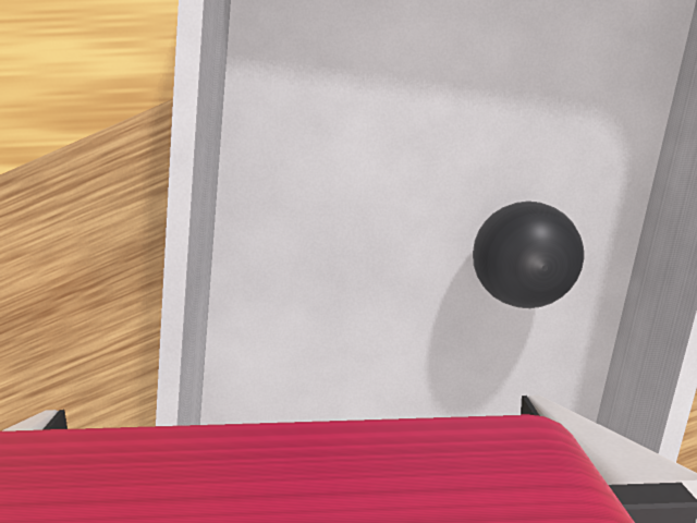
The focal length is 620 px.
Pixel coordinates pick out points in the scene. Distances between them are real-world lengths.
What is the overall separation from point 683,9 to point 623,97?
0.035 m

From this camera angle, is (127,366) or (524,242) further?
(127,366)

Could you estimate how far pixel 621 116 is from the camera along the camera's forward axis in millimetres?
224

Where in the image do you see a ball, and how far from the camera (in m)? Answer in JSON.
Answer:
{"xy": [528, 254], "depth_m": 0.198}

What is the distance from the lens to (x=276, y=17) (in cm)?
21.3

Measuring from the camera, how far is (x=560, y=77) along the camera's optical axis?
0.221 metres

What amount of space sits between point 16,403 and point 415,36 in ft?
0.688

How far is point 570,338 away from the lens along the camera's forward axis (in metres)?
0.244

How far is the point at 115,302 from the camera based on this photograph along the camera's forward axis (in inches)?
9.42

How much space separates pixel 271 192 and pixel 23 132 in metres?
0.092

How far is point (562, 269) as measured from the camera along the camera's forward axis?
0.200m

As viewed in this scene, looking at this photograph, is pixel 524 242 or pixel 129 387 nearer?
pixel 524 242

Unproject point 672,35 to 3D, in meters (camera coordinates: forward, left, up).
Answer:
(0.218, -0.114, 0.080)

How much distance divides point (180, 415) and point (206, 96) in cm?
10.3

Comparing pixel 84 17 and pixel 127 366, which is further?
pixel 127 366

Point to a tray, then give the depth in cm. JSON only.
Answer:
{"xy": [392, 194], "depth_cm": 22.9}

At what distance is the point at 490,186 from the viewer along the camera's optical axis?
229 mm

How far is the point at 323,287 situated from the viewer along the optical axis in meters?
0.237

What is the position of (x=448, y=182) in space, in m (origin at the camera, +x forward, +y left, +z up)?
(0.228, -0.037, 0.029)
